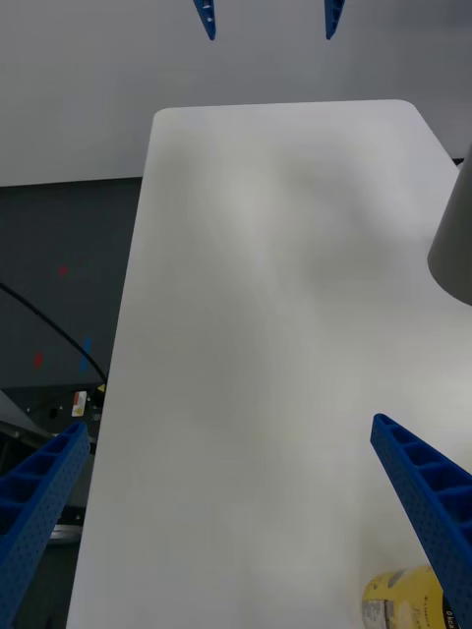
(1) At what distance from the camera does the surface at (x=167, y=42) appear in cm?
Solution: 149.6
(2) How far is the surface at (x=167, y=42) from the surface at (x=159, y=101) in cm?
Solution: 23.1
(3) depth of the surface at (x=377, y=337)
[cm]
Solution: 50.7
(4) Can you tell how much farther the camera is from the surface at (x=37, y=393) than from the surface at (x=281, y=105) in cm?
Solution: 17.1
